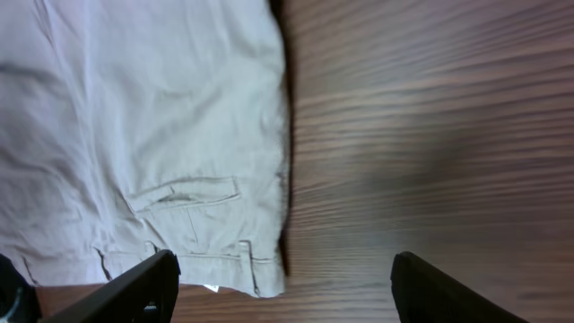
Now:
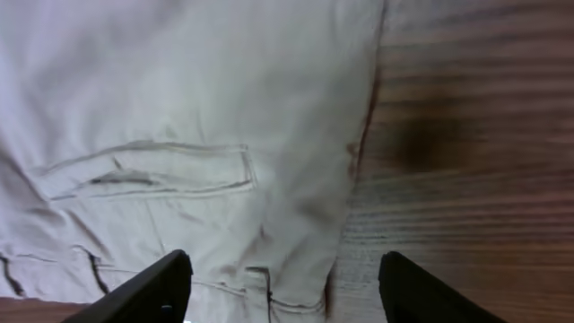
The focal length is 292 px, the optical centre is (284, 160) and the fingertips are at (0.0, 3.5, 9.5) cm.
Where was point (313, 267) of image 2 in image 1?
[270, 237]
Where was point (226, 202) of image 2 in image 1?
[227, 206]
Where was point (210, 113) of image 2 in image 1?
[218, 160]
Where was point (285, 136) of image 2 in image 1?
[251, 170]
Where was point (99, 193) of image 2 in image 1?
[162, 207]
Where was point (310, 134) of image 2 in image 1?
[260, 169]
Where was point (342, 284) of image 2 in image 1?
[293, 251]
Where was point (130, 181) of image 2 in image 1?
[179, 199]
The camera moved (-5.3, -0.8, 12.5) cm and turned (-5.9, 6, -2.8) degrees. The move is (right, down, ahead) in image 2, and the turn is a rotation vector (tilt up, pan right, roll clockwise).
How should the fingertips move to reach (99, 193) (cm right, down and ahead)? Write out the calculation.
Same point in image 1: (162, 207)
Lens distortion: small
Corrected for the turn = (162, 207) rotated by (5.9, -6, 2.8) degrees = (124, 171)
Disparity in x = 124 − 99 = 25 px
Pixels from centre = 124 − 284 = -160 px
Depth = (focal length × move right − pixels from centre × move ahead) / disparity = (292 × (-5.3) − (-160) × 12.5) / 25 = (-1547.6 − (-2000)) / 25 = 452.4 / 25 = 18.1 cm
Right of the camera = (x − centre x) × depth / focal length = (99 − 284) × 18.1 / 292 = -11.5 cm
Down from the camera = (y − centre y) × depth / focal length = (193 − 160) × 18.1 / 292 = 2.0 cm
From the fingertips = (right, down, depth) − fingertips = (-11.5, 2.0, 18.1) − (0.0, 3.5, 9.5) = (-11.5, -1.5, 8.6) cm
Would closing now pinch that exact spot? no
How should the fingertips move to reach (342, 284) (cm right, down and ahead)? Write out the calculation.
Same point in image 1: (293, 251)
Lens distortion: small
Corrected for the turn = (293, 251) rotated by (5.9, -6, 2.8) degrees = (259, 219)
Disparity in x = 259 − 342 = -83 px
Pixels from centre = 259 − 284 = -25 px
Depth = (focal length × move right − pixels from centre × move ahead) / disparity = (292 × (-5.3) − (-25) × 12.5) / (-83) = (-1547.6 − (-312.5)) / (-83) = -1235.1 / (-83) = 14.9 cm
Right of the camera = (x − centre x) × depth / focal length = (342 − 284) × 14.9 / 292 = 3.0 cm
Down from the camera = (y − centre y) × depth / focal length = (284 − 160) × 14.9 / 292 = 6.3 cm
From the fingertips = (right, down, depth) − fingertips = (3.0, 6.3, 14.9) − (0.0, 3.5, 9.5) = (3.0, 2.8, 5.4) cm
Would closing now pinch that exact spot? no
